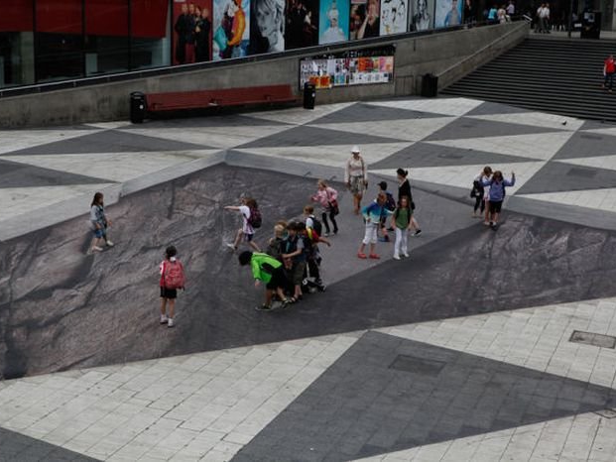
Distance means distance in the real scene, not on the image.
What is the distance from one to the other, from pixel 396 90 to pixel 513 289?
23.7 m

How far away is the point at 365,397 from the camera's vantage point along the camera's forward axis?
13295mm

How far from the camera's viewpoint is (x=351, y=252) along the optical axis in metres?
19.6

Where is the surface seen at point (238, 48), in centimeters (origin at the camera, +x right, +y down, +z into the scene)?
(-246, -648, 3517)

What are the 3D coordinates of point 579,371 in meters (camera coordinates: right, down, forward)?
(3.92, 2.03, 14.37)

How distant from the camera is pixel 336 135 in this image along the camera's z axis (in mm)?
31555

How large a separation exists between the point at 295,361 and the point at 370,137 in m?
18.0

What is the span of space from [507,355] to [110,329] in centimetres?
606

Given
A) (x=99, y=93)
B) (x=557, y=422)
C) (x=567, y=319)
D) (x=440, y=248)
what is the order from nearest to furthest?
(x=557, y=422), (x=567, y=319), (x=440, y=248), (x=99, y=93)

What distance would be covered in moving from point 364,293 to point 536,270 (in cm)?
384

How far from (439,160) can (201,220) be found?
9.56 m

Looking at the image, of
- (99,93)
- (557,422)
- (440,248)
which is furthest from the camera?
(99,93)

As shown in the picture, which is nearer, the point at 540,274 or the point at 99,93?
the point at 540,274

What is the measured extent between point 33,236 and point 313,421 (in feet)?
29.0

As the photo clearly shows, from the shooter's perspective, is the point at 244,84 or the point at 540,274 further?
the point at 244,84

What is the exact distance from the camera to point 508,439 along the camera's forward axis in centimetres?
1217

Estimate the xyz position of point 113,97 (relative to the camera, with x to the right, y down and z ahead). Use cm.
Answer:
(-610, -419, 3113)

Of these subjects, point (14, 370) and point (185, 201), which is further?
point (185, 201)

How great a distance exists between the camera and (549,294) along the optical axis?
58.1 ft

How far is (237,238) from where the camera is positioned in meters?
19.1

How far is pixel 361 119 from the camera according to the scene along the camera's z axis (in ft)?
115

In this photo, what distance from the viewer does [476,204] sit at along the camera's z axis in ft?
73.3

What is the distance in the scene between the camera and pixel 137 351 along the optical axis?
14607mm
